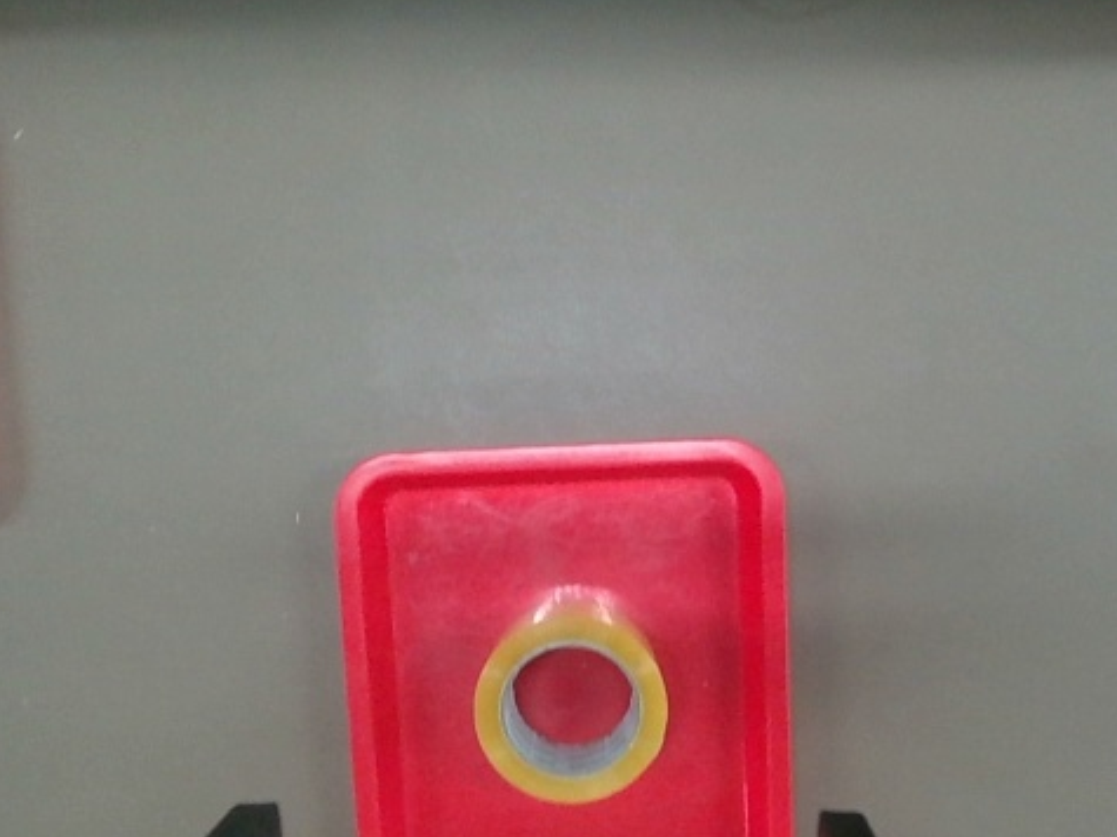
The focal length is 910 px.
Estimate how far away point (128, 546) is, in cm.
56.2
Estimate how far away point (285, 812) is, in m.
0.579
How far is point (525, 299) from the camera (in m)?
0.556
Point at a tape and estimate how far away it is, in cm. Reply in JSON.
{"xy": [551, 769], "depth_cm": 53.3}
